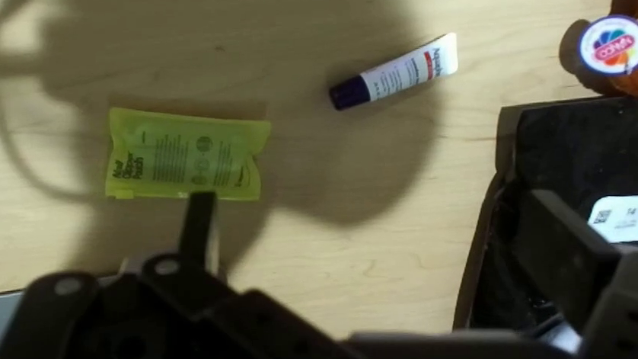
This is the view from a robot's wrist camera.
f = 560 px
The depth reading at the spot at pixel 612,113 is forty-one centimetres.
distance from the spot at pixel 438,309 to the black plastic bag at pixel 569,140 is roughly nineteen centimetres
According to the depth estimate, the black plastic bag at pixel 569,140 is forty-one centimetres from the camera.
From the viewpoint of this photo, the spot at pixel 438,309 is fifty-one centimetres away.
